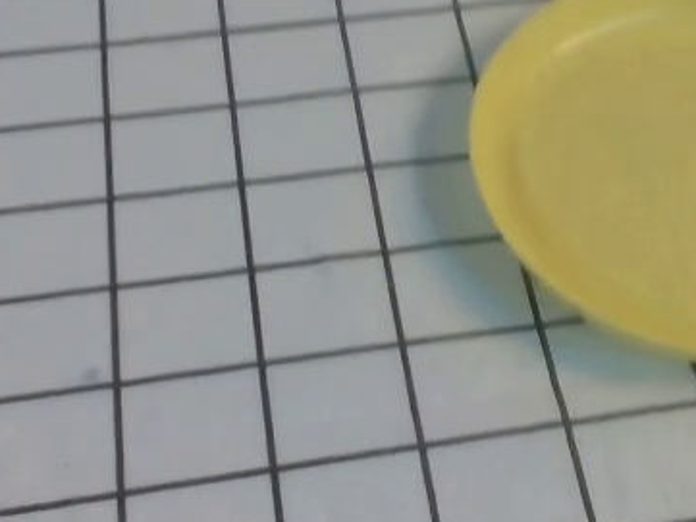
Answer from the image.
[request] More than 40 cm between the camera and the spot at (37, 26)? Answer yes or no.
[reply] Yes.
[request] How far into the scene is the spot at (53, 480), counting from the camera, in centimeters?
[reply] 37.7
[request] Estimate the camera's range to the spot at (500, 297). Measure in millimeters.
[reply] 409
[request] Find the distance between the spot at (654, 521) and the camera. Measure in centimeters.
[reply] 35.8
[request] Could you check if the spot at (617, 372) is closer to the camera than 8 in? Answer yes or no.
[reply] No.
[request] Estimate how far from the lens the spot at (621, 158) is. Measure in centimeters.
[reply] 44.1
